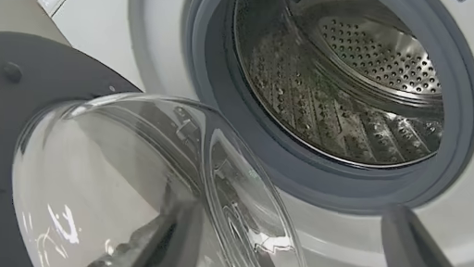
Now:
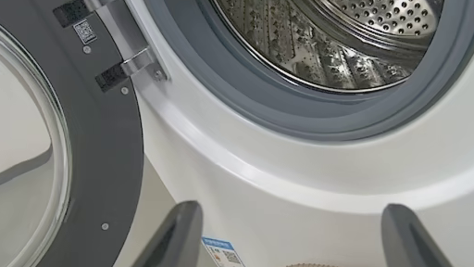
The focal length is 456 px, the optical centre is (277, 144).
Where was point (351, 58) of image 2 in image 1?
[392, 121]
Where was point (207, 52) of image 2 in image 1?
[269, 153]
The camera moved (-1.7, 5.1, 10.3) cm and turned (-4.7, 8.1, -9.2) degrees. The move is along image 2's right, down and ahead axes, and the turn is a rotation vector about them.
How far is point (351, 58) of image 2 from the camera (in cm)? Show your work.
Match in image 1: (392, 121)
Lens distortion: small
Without the rotation = (392, 121) rotated by (4.7, -8.1, 9.2) degrees = (331, 98)
Parallax in y = 98 − 58 = 40 px
Pixels from centre = 98 − 144 = -46 px
Depth = (focal length × move down − pixels from centre × move ahead) ÷ parallax = (456 × 5.1 − (-46) × 10.3) ÷ 40 = (2325.6 − (-473.8)) ÷ 40 = 2799.4 ÷ 40 = 70.0 cm
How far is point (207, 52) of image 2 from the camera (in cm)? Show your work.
Match in image 1: (269, 153)
Lens distortion: small
Without the rotation = (269, 153) rotated by (4.7, -8.1, 9.2) degrees = (206, 109)
Parallax in y = 109 − 52 = 57 px
Pixels from centre = 109 − 144 = -35 px
Depth = (focal length × move down − pixels from centre × move ahead) ÷ parallax = (456 × 5.1 − (-35) × 10.3) ÷ 57 = (2325.6 − (-360.5)) ÷ 57 = 2686.1 ÷ 57 = 47.1 cm
